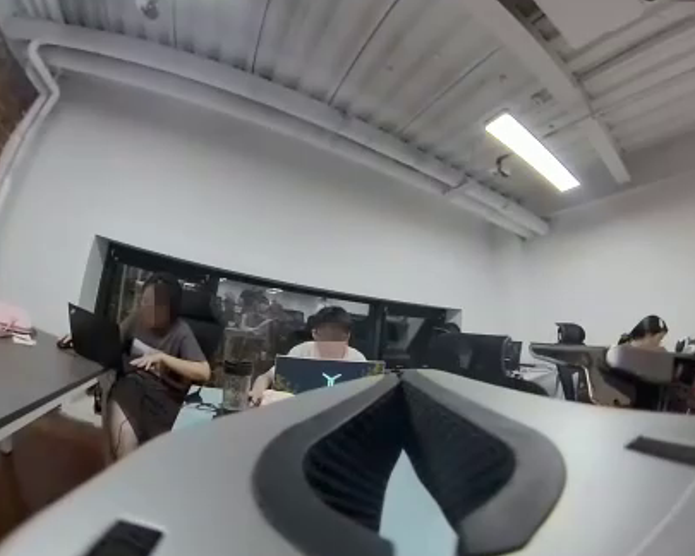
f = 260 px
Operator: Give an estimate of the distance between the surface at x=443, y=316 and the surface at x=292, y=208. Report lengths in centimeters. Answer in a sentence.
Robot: The surface at x=443, y=316 and the surface at x=292, y=208 are 201.0 cm apart.
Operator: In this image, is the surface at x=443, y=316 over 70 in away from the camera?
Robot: Yes.
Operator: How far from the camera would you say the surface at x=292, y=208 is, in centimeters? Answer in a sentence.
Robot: The range from the camera to the surface at x=292, y=208 is 215.8 cm.
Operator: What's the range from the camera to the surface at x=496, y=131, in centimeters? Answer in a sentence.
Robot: The surface at x=496, y=131 sits 125.8 cm from the camera.
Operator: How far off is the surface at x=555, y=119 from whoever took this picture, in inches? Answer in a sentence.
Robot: From where the picture was taken, the surface at x=555, y=119 is about 59.4 in away.
